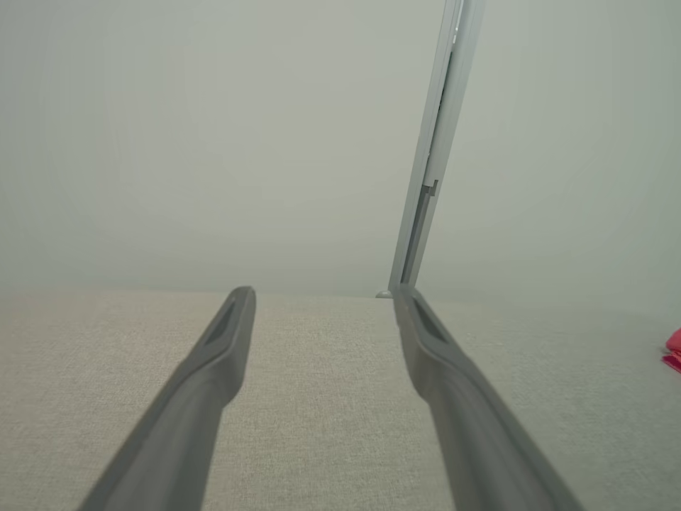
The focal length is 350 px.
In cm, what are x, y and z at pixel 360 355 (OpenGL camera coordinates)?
(2.0, -10.0, -35.4)

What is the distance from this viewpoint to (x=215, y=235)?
68.6cm

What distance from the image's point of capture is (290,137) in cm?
64.7

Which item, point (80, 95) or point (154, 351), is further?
point (80, 95)

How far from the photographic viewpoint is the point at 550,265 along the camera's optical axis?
86.3cm

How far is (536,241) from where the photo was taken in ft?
2.740

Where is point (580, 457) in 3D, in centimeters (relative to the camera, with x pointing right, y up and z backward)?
(18.5, -15.6, -27.2)

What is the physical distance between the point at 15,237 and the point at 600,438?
2.922 ft

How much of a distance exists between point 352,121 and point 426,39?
200 millimetres

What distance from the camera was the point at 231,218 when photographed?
0.680 m

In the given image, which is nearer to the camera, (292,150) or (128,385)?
(128,385)

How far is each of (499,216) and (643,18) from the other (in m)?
0.486

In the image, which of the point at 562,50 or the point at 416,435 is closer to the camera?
the point at 416,435

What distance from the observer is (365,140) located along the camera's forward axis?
2.223 feet

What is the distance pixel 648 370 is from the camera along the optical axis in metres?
0.405

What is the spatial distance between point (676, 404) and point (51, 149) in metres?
0.920

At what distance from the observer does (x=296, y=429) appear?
26.1 centimetres

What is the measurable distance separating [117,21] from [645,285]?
1.294 m

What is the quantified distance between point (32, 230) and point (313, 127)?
1.803 feet

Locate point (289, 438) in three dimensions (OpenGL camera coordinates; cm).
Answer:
(-3.7, -13.2, -25.3)

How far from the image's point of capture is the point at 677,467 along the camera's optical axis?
0.898ft

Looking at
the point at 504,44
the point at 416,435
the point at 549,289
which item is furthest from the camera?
the point at 549,289

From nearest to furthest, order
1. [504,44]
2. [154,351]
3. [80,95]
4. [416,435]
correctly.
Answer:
[416,435] < [154,351] < [80,95] < [504,44]
